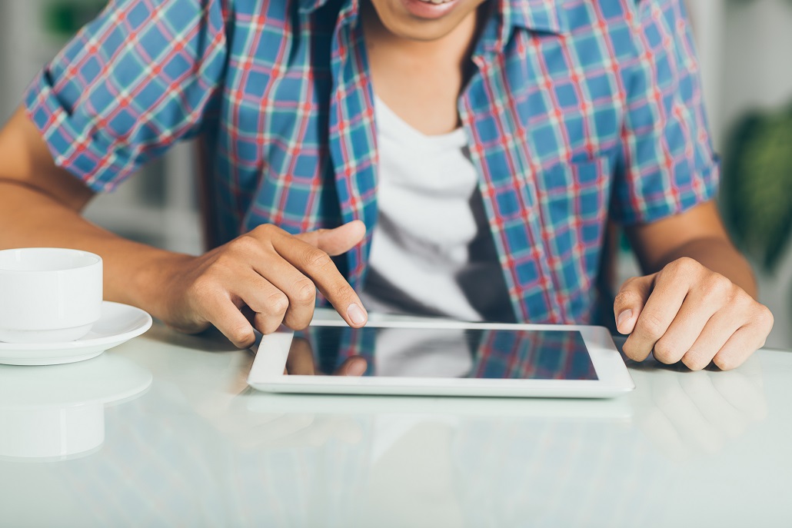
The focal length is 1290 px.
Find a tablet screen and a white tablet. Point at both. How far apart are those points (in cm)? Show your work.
Tablet screen: at (440, 352), depth ≈ 84.2 cm
White tablet: at (441, 361), depth ≈ 82.3 cm
Difference in the image plane ≈ 0.4 cm
Depth difference = 84.2 - 82.3 = 1.9 cm
Total distance = √(difference in the image plane² + depth difference²) = √(0.4² + 1.9²) = 1.9 cm
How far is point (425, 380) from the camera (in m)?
0.79
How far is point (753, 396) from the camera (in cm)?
81.1
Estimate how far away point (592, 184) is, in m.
1.20
